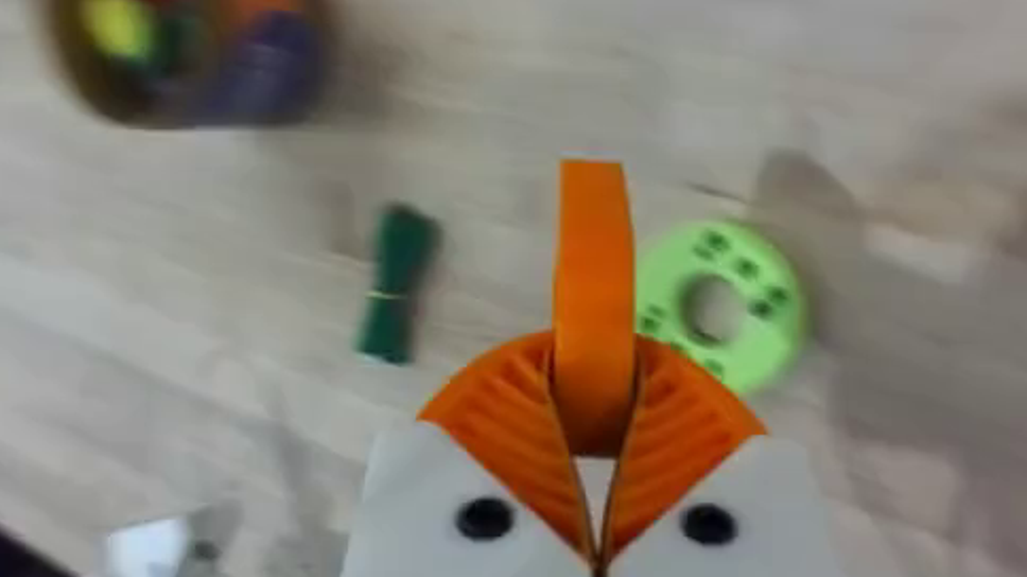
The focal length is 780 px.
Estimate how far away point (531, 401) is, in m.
0.153
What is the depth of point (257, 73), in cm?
45.8
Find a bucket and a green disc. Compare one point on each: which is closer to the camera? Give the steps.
Bucket: at (232, 68), depth ≈ 44.2 cm
Green disc: at (711, 249), depth ≈ 39.4 cm
Depths: 39.4 < 44.2
Closer: green disc
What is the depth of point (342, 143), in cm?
50.7
